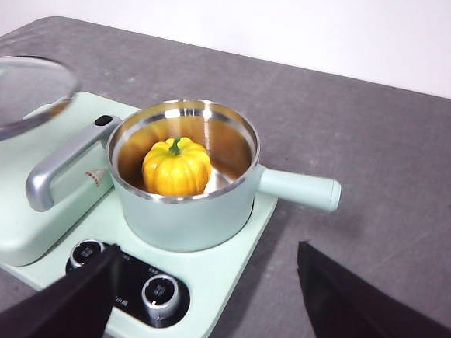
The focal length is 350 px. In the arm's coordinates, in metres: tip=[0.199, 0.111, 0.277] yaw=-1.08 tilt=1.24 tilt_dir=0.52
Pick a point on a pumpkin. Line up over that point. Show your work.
Pumpkin: at (175, 167)
Where the gripper would land: below the image
Gap right in the image ≈ -0.047 m
Gap up in the image ≈ 0.220 m
Image right, in the arm's axes = (cos(yaw), sin(yaw)) = (cos(-1.08), sin(-1.08)) = (0.471, -0.882)
Image up, in the arm's axes = (-sin(yaw), cos(yaw)) = (0.882, 0.471)
Move = gap right × image right + gap up × image up = -0.047 × (0.471, -0.882) + 0.220 × (0.882, 0.471) = (0.172, 0.145) m
Goal = tip + move = (0.199, 0.111) + (0.172, 0.145) = (0.371, 0.256) m
Length of the move = √(0.172² + 0.145²) = 0.225 m
Lined up already (within 0.02 m)? 0.225 ≥ 0.02, so no
